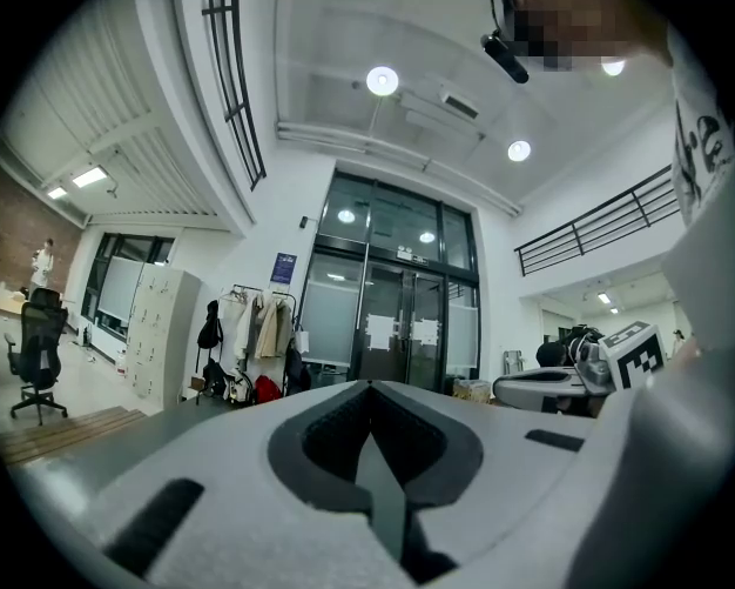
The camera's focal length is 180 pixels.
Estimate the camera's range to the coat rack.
~1.93 metres.
